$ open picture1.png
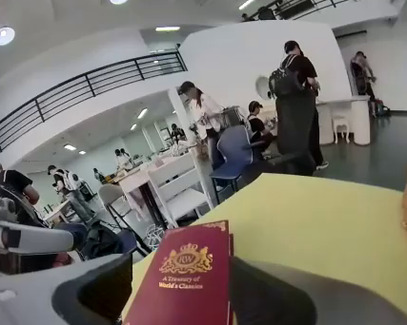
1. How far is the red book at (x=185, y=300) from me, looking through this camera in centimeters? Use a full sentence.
Measured from the camera, the red book at (x=185, y=300) is 15.5 centimeters away.
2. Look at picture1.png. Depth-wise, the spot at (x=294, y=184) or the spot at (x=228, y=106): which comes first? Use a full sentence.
The nearer to the camera, of the spot at (x=294, y=184) and the spot at (x=228, y=106), is the spot at (x=294, y=184).
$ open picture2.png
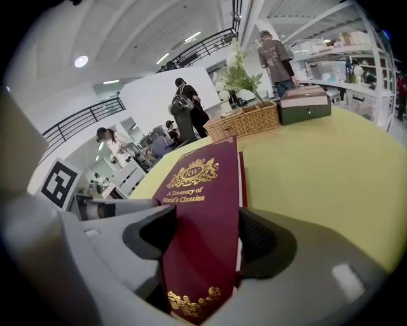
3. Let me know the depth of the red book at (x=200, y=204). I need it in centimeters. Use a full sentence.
Relative to the camera, the red book at (x=200, y=204) sits at a depth of 9.7 centimeters.
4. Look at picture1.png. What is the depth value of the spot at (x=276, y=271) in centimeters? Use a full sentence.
The distance from the camera to the spot at (x=276, y=271) is 5.9 centimeters.
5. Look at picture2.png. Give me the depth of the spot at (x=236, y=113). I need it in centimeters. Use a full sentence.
Seen from the camera, the spot at (x=236, y=113) lies at a depth of 35.5 centimeters.
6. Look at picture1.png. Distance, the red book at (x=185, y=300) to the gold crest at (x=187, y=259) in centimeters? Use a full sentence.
The gold crest at (x=187, y=259) lies at a distance from the red book at (x=185, y=300) of about 8.2 centimeters.
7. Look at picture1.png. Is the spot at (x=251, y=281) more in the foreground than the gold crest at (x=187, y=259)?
yes
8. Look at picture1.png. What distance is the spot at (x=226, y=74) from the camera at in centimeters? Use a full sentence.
The distance from the camera to the spot at (x=226, y=74) is 354.5 centimeters.
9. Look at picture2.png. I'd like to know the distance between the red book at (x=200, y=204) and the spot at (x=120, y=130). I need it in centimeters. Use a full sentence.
The red book at (x=200, y=204) and the spot at (x=120, y=130) are 504.5 centimeters apart.
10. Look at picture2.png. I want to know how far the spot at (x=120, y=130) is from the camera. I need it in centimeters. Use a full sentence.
From where the picture was taken, the spot at (x=120, y=130) is about 323.9 centimeters away.
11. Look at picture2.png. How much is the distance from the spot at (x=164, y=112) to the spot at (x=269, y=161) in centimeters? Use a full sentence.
The spot at (x=164, y=112) and the spot at (x=269, y=161) sit about 403.6 centimeters from each other.
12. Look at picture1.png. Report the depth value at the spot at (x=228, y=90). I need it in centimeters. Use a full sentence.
The distance between the lens and the spot at (x=228, y=90) is 372.6 centimeters.
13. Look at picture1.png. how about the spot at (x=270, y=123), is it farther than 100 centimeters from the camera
yes
